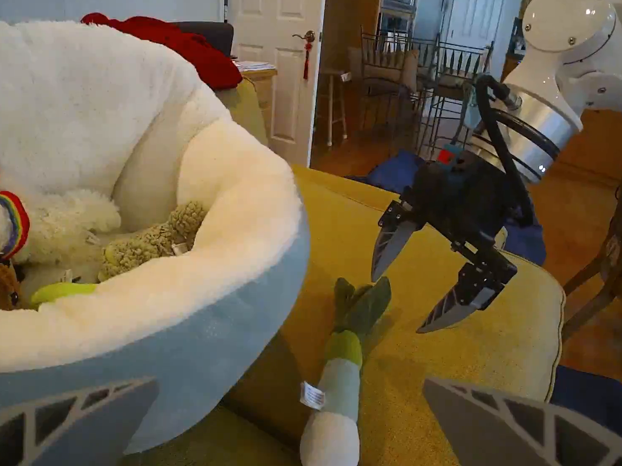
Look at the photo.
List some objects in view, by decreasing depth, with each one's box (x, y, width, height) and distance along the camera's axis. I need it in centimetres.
- red cloth: [81, 13, 161, 77]; 86.6 cm
- green plush toy: [98, 201, 108, 80]; 41.9 cm

